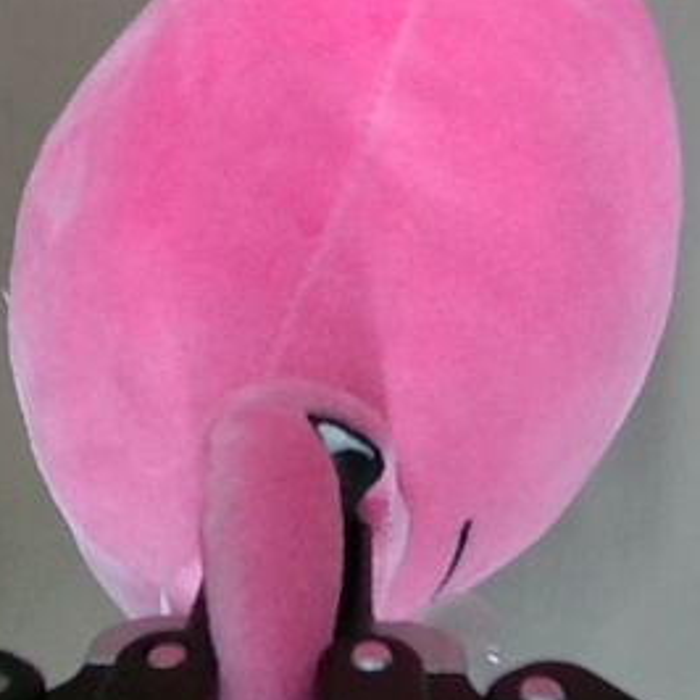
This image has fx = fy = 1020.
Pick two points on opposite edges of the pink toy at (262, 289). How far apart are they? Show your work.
Actual span ≈ 12.3 cm
Edges: (54, 131), (557, 513)
Span in pixels = √((557 - 54)² + (513 - 131)²) = 632 px
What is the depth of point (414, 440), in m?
0.165
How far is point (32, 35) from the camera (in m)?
0.544
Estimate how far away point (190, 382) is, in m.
0.161
